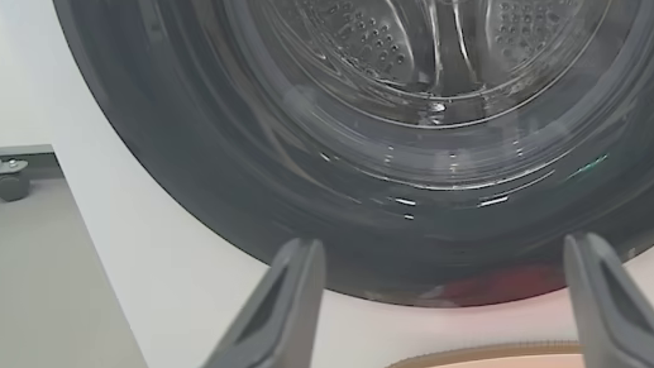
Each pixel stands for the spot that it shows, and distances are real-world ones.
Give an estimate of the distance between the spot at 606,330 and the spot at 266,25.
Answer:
37.4 cm
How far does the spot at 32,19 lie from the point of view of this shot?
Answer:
41.1 cm
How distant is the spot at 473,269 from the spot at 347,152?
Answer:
12.1 cm
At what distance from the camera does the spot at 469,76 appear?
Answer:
44.0 cm
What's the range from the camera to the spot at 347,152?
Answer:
44.7 cm
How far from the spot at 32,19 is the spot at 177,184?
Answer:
13.4 cm
